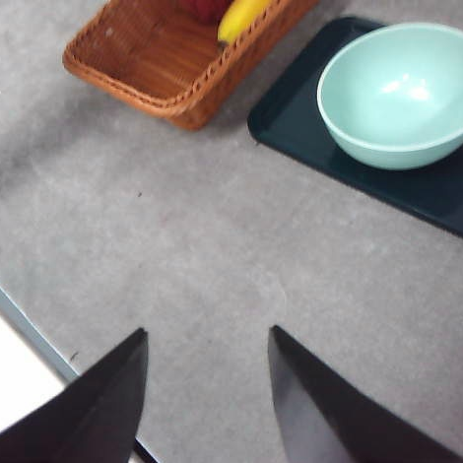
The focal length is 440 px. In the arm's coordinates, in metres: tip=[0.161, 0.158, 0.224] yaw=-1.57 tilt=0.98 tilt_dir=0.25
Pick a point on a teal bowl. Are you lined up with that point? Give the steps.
Teal bowl: pixel (409, 89)
Going straight down, the gripper lands at: (315, 443)
Offset right in the image ≈ 0.116 m
Offset up in the image ≈ 0.266 m
Image right, in the arm's axes = (cos(yaw), sin(yaw)) = (cos(-1.57), sin(-1.57)) = (0.001, -1.000)
Image up, in the arm's axes = (-sin(yaw), cos(yaw)) = (1.000, 0.001)
Move = offset right * image right + offset up * image up = 0.116 * (0.001, -1.000) + 0.266 * (1.000, 0.001) = (0.266, -0.116) m
Target = tip + move = (0.161, 0.158) + (0.266, -0.116) = (0.427, 0.042) m
Length of the move = sqrt(0.266^2 + (-0.116)^2) = 0.290 m
Lined up (within 0.02 m)? 0.290 >= 0.02, so no
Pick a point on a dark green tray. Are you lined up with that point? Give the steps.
Dark green tray: pixel (461, 194)
Going straight down, the gripper lands at: (315, 443)
Offset right in the image ≈ 0.129 m
Offset up in the image ≈ 0.162 m
Image right, in the arm's axes = (cos(yaw), sin(yaw)) = (cos(-1.57), sin(-1.57)) = (0.001, -1.000)
Image up, in the arm's axes = (-sin(yaw), cos(yaw)) = (1.000, 0.001)
Move = offset right * image right + offset up * image up = 0.129 * (0.001, -1.000) + 0.162 * (1.000, 0.001) = (0.162, -0.129) m
Target = tip + move = (0.161, 0.158) + (0.162, -0.129) = (0.323, 0.029) m
Length of the move = sqrt(0.162^2 + (-0.129)^2) = 0.207 m
Lined up (within 0.02 m)? 0.207 >= 0.02, so no
